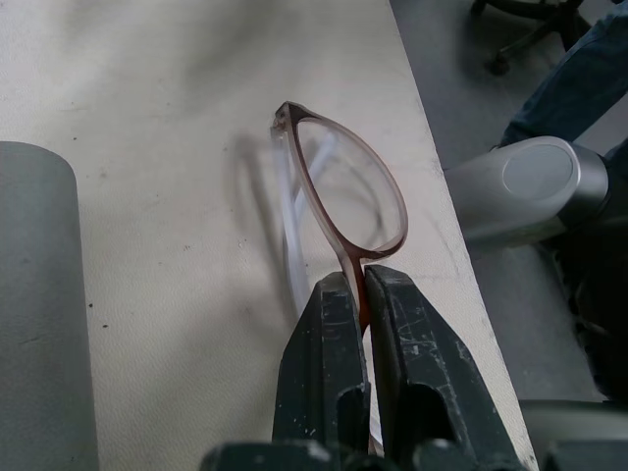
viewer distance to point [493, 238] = 0.361 m.
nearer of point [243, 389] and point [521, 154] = Point [243, 389].
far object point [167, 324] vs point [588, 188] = Point [588, 188].
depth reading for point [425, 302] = 0.077 m.
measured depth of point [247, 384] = 0.111 m.
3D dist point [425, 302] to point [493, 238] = 0.319 m.
